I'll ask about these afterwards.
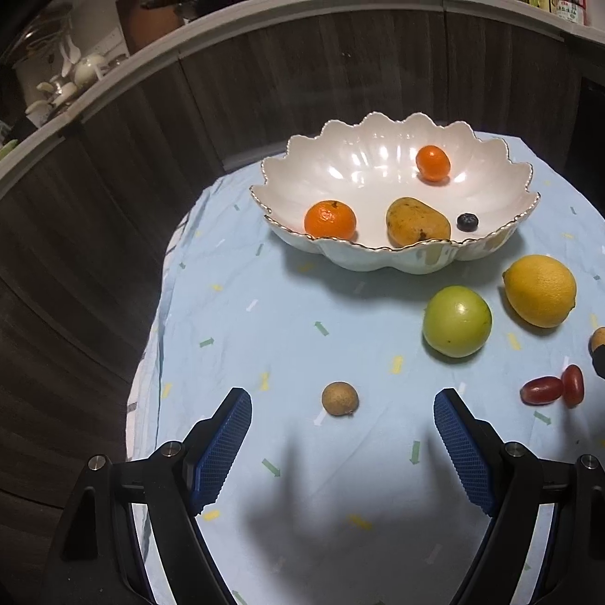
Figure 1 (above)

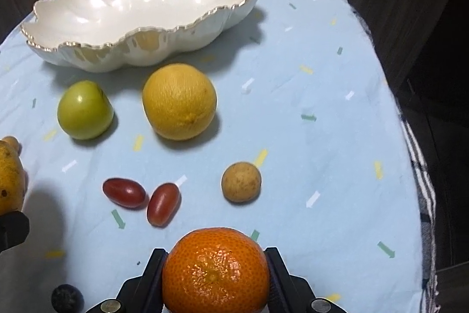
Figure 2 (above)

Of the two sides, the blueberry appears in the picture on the left.
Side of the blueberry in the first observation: right.
